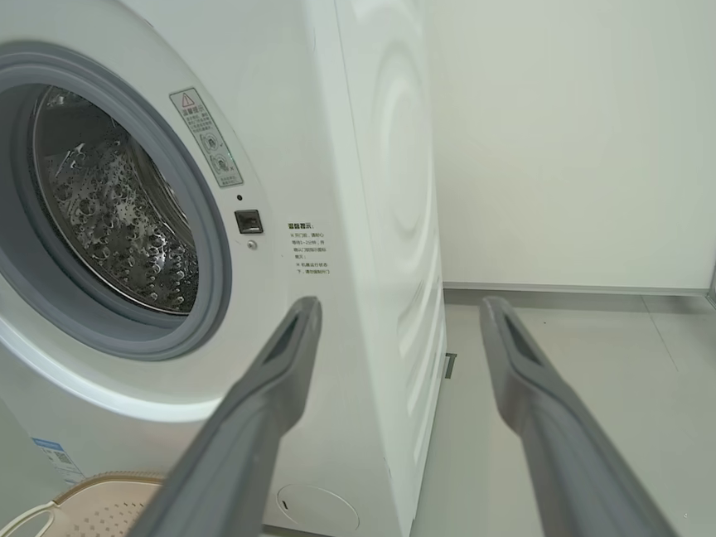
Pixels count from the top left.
I'd like the distance from the camera to point (x=389, y=393). (in cm) Round it. Leave out the unit. 41
Can you measure point (x=547, y=255) to point (x=149, y=307), in cm? Round it. Leave out the unit. 78
Give me the depth of point (x=17, y=355). (in cm) Round it. Leave out the unit. 52
Measured from the camera, is point (x=594, y=383) farther than point (x=534, y=369)? yep
Let me know the depth of point (x=197, y=397). (in cm) Round it. Leave out the unit. 47
How far does point (x=149, y=307) lie from the point of view of this shot, in cm? Round it. Leave out the unit. 53
